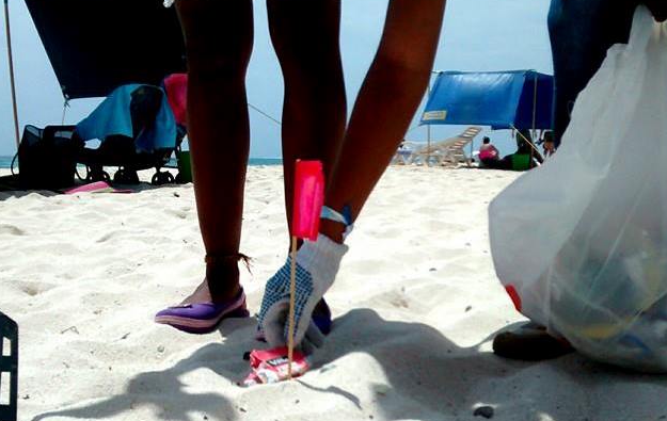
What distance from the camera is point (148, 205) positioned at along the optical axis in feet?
11.4

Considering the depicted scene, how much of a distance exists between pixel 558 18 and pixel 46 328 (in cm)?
107

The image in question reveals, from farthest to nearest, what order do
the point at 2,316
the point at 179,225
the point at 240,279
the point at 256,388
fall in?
the point at 179,225, the point at 240,279, the point at 256,388, the point at 2,316

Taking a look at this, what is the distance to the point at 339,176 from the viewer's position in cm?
120

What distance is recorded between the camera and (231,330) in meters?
1.43

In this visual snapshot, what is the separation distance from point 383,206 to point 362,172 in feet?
6.87

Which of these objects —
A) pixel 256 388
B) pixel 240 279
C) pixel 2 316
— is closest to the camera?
pixel 2 316

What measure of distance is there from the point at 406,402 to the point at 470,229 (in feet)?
5.07

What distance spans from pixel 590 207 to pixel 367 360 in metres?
0.41

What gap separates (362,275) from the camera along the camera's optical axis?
1.84m

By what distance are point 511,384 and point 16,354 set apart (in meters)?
0.68

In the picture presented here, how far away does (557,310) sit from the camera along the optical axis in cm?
114

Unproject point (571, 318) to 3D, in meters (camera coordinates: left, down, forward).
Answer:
(-0.36, 0.16, 1.12)

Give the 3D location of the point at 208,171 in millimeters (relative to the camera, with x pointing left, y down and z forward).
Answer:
(242, -76, 1442)

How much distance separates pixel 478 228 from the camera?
2535 millimetres

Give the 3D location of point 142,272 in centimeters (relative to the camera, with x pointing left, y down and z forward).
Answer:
(49, 16, 189)

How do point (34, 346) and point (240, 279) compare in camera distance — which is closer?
point (34, 346)

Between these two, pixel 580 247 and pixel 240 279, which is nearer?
pixel 580 247

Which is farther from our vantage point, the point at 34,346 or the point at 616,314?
the point at 34,346

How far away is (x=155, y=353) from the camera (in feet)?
4.27

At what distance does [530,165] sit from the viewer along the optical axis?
10.4m

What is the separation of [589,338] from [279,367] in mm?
466

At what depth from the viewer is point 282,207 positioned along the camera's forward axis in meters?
3.24
